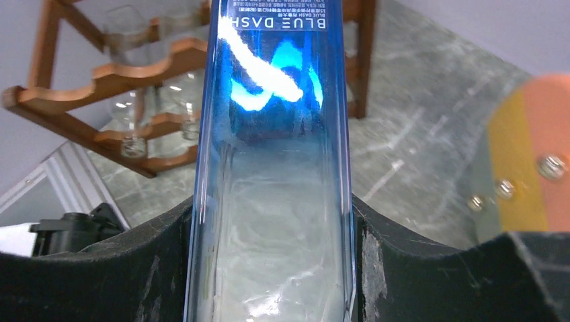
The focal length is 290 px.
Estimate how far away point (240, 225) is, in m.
0.10
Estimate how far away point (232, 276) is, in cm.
9.6
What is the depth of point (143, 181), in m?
0.57
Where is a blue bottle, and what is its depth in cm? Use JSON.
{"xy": [271, 261], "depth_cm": 9.8}
